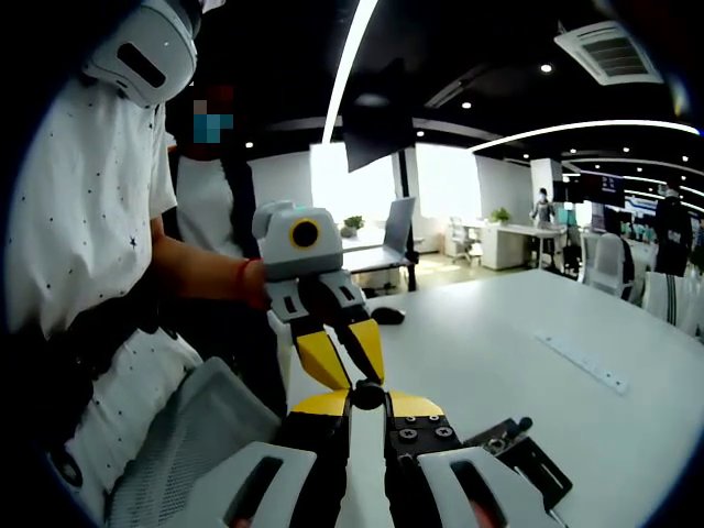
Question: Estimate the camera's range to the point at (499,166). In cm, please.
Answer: approximately 482.8 cm

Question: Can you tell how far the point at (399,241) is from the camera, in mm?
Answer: approximately 926 mm

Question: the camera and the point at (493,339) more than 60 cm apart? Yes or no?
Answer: no

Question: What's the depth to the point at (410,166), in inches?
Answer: approximately 177.9 in

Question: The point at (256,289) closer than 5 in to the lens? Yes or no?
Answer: no

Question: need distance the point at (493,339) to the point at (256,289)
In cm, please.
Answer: approximately 51.4 cm

